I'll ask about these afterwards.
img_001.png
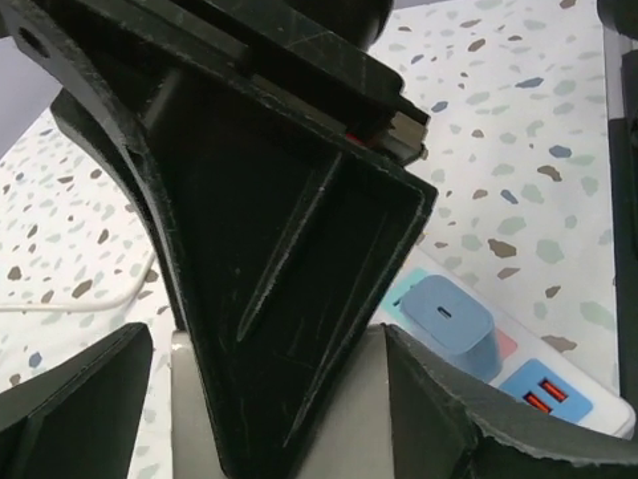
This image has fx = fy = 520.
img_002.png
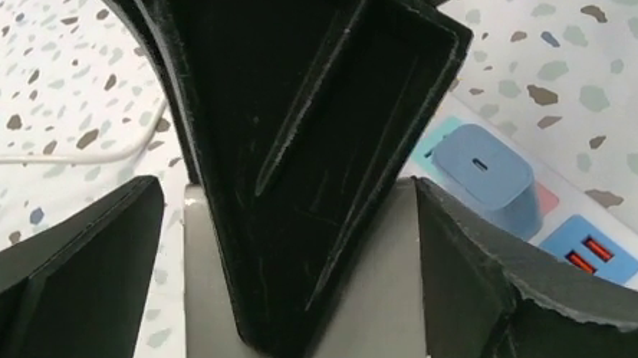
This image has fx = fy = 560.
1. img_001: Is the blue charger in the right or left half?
right
